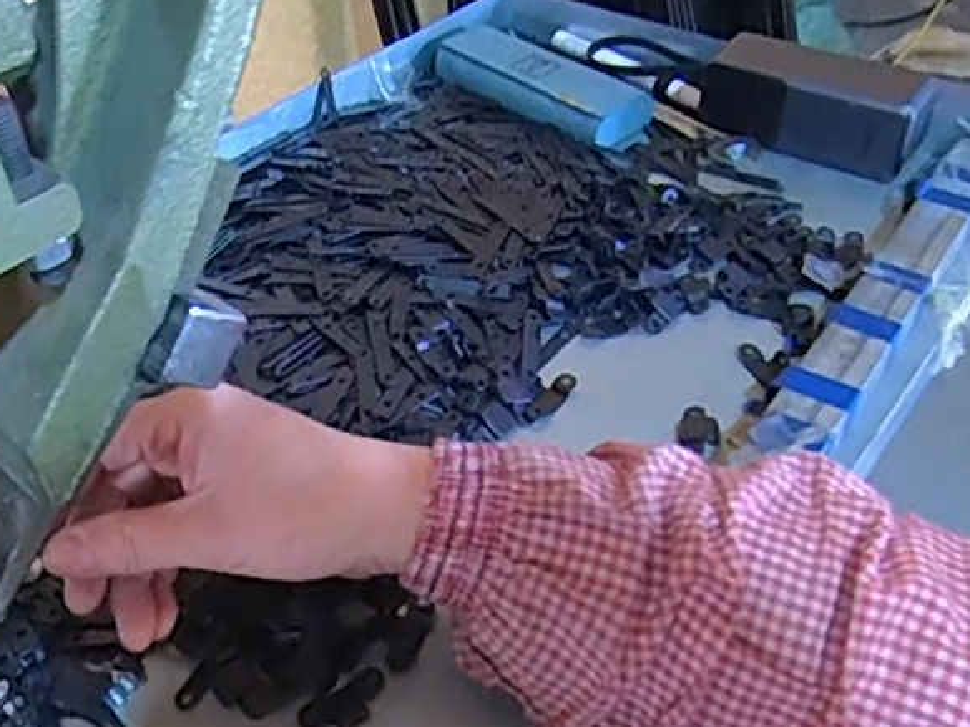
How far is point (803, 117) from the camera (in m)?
0.591
